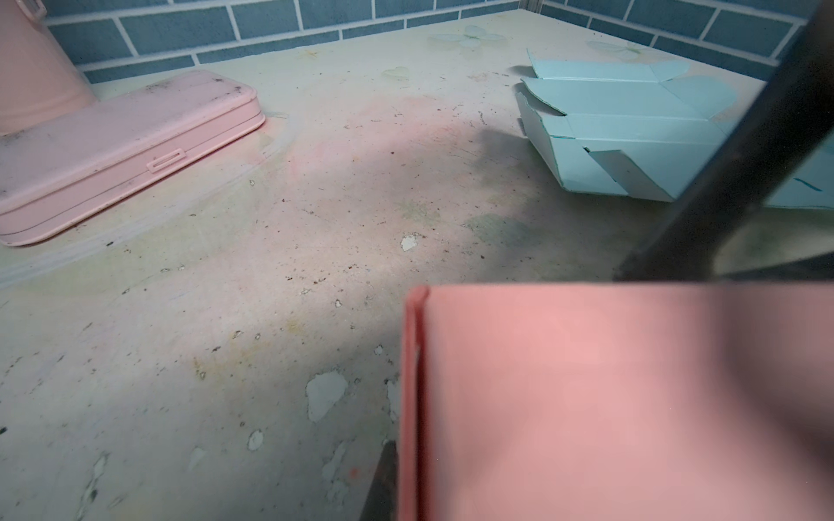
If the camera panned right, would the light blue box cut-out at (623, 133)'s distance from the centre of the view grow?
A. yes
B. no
B. no
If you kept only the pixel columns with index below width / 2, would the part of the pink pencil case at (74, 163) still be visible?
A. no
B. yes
B. yes
